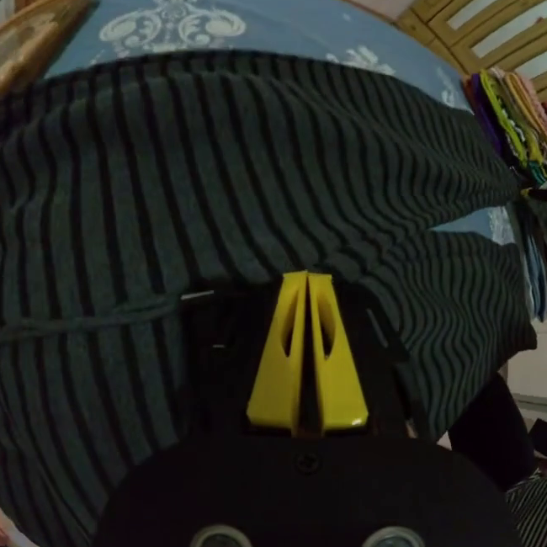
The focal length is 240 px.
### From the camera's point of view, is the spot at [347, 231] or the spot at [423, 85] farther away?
the spot at [423, 85]

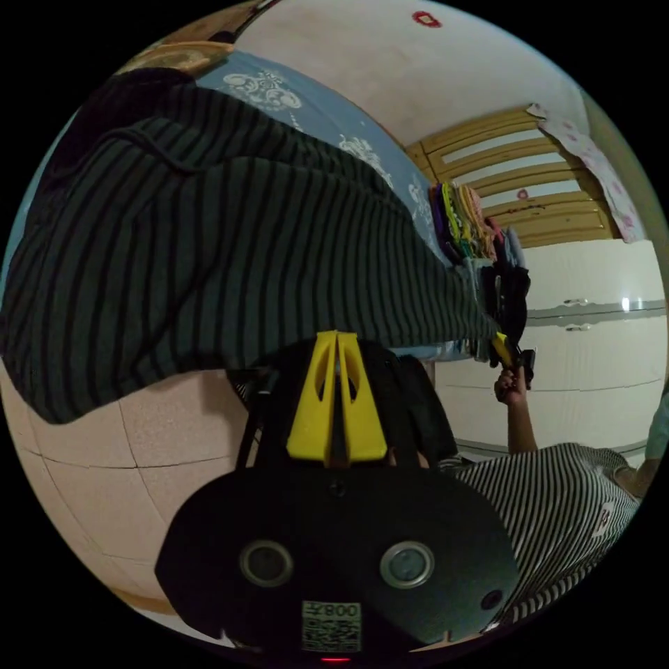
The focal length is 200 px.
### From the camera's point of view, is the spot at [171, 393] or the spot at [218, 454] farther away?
the spot at [218, 454]

